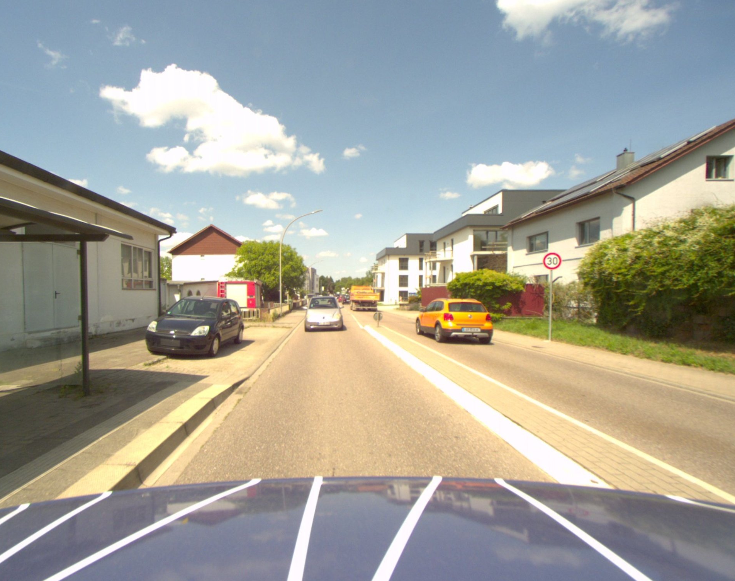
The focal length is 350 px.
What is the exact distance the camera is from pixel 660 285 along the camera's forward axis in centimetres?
966

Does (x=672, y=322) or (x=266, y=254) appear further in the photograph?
(x=266, y=254)

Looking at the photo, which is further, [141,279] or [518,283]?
[518,283]

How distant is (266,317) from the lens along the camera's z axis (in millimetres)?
19581

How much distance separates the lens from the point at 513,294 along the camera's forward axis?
57.6 ft

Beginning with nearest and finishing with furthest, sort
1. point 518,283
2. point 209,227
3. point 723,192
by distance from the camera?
point 518,283
point 723,192
point 209,227

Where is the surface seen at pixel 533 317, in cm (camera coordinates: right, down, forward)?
(751, 130, 1755)

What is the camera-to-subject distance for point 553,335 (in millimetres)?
13255

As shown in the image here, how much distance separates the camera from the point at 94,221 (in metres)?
11.3

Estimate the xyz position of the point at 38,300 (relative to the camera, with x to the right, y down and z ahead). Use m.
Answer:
(-9.34, 0.26, 8.75)

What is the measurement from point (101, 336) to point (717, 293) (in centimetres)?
1715

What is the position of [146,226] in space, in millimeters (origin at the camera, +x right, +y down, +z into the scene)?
(-9423, -2726, 13839)

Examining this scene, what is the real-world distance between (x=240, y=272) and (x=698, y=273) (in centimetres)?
3402

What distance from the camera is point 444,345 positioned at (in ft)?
37.0

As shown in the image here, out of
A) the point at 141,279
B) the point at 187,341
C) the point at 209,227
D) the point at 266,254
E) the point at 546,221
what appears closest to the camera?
the point at 187,341

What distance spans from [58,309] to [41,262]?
1.52 m

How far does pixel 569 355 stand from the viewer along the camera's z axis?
10590mm

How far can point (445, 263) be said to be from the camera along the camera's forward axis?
52.6 meters

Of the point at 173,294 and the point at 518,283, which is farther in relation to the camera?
the point at 173,294

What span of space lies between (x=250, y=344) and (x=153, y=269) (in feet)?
26.9

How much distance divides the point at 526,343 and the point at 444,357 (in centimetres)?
472

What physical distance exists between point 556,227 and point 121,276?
26.1 m

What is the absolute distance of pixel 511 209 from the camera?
4469 cm
